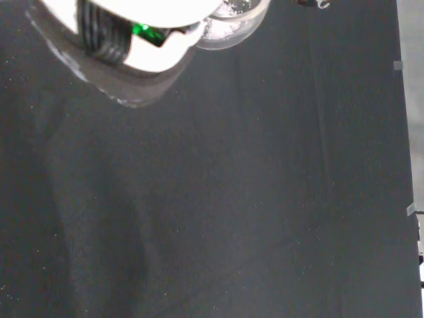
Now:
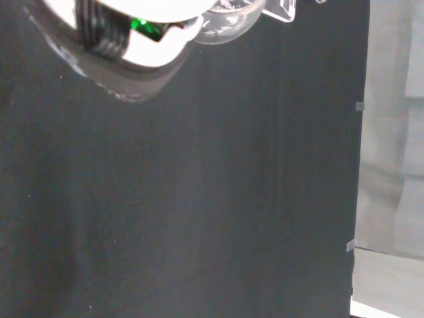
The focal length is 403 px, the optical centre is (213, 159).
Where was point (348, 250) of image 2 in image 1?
[409, 215]
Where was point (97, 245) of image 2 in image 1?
[162, 236]
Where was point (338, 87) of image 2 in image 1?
[372, 50]
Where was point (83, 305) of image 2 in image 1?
[159, 294]
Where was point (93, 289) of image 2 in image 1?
[165, 277]
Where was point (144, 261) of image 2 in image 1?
[207, 247]
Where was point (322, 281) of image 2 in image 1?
[386, 249]
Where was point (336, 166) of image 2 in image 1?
[383, 131]
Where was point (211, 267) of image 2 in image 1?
[271, 247]
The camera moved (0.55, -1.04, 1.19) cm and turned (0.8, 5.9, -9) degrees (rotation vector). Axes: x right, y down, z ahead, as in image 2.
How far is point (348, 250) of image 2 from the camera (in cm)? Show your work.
In image 1: (409, 215)
Lens distortion: small
With the camera's turn undone = (409, 215) rotated by (-0.8, -5.9, 9) degrees = (350, 244)
Shift in y = 244 − 250 = -6 px, too small to triangulate
Depth ≈ 85.0 cm
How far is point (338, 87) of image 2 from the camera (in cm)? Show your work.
In image 1: (372, 50)
Lens distortion: small
With the camera's turn undone = (372, 50) rotated by (-0.8, -5.9, 9) degrees = (339, 82)
Shift in y = 82 − 87 = -5 px, too small to triangulate
Depth ≈ 73.3 cm
